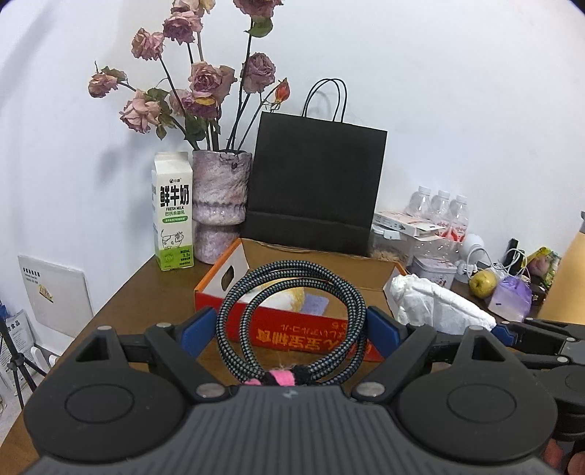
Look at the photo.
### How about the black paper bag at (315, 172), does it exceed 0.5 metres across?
No.

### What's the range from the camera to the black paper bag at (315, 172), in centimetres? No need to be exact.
Roughly 51 centimetres.

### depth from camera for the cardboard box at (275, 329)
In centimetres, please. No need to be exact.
Maybe 34 centimetres.

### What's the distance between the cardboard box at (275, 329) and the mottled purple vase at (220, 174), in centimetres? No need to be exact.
About 31 centimetres apart.

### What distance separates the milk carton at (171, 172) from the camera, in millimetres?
460 millimetres or so.

